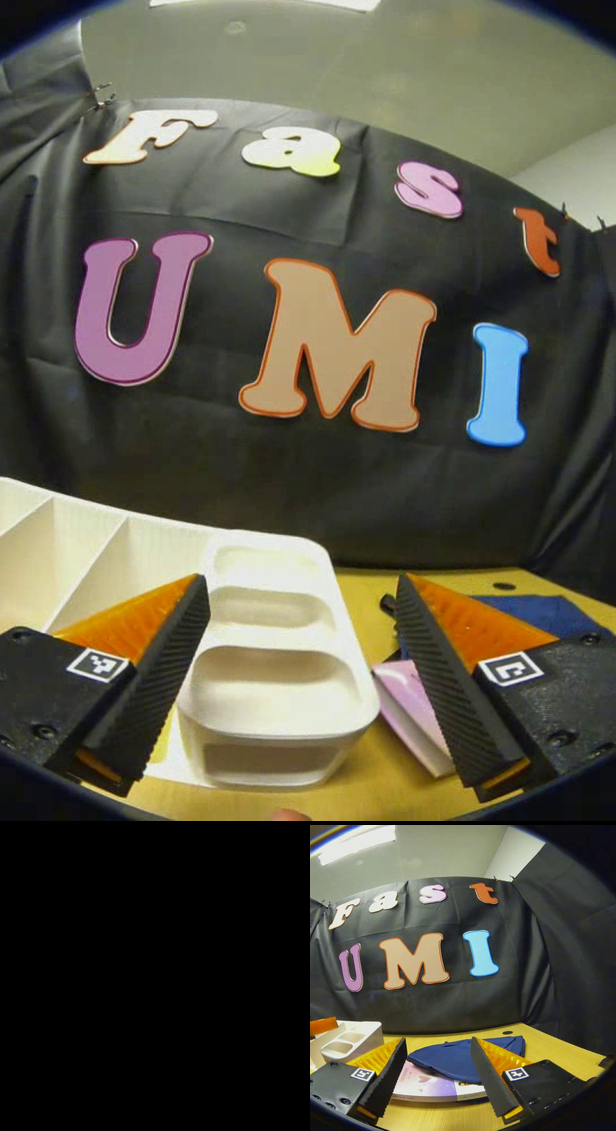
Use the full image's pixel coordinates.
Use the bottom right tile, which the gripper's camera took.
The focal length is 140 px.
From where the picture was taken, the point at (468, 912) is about 77.1 cm away.
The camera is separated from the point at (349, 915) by 64.8 cm.
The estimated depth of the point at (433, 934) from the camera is 74.6 cm.
